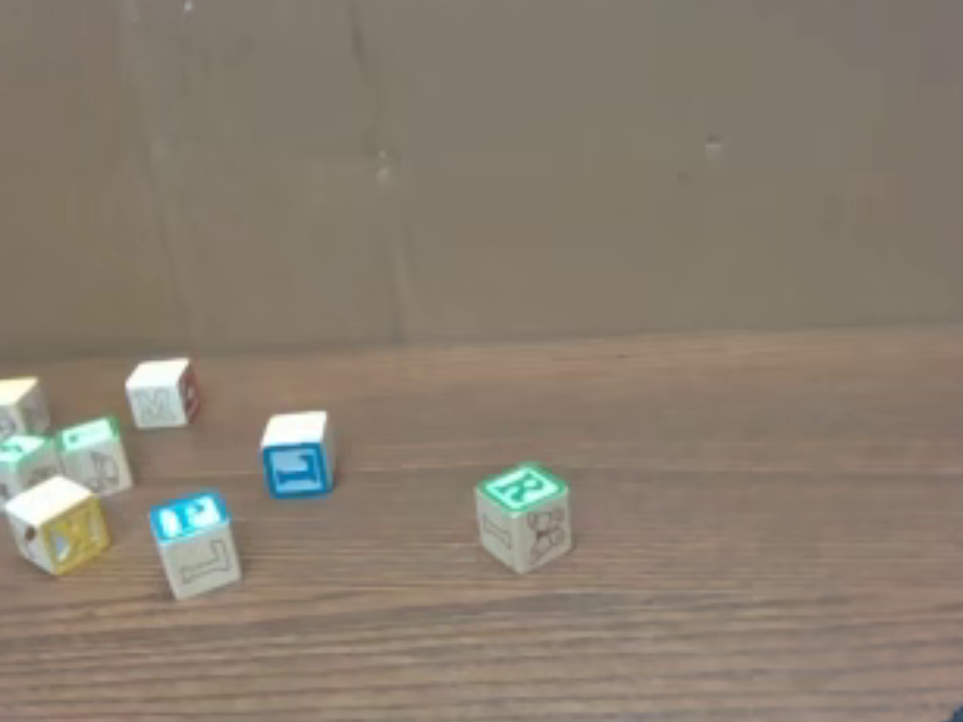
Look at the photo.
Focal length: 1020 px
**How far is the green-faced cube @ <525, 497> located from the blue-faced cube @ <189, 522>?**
14.3 cm

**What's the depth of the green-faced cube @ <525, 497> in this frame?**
41.7 cm

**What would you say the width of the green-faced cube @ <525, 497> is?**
3.5 cm

